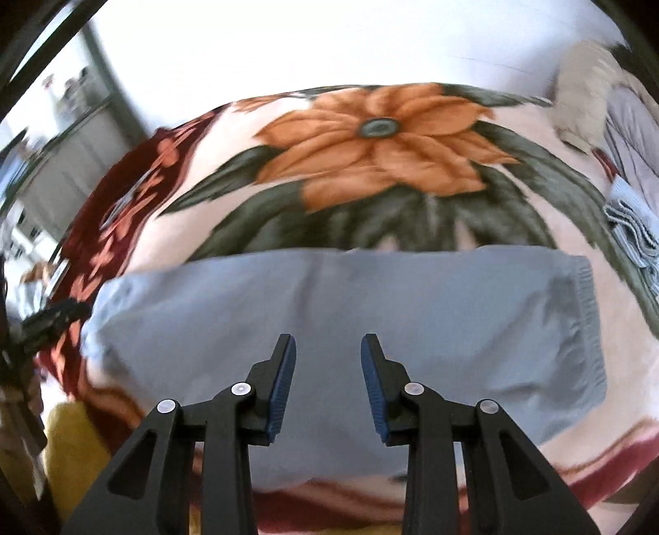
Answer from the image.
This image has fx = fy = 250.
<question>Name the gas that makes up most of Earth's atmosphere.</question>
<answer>Nitrogen</answer>
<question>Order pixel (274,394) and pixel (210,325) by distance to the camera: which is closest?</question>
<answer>pixel (274,394)</answer>
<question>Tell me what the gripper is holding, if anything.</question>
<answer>Nothing</answer>
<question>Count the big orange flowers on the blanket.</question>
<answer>One</answer>
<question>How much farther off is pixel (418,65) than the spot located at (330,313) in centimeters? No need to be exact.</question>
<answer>approx. 30 centimetres</answer>
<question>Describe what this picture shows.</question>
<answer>A folded blue-grey cloth item lies on a blanket with a floral pattern, with black gripper fingers in the foreground and more fabric off to the right.</answer>
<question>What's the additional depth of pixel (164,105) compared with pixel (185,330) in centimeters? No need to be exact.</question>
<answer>approx. 41 centimetres</answer>
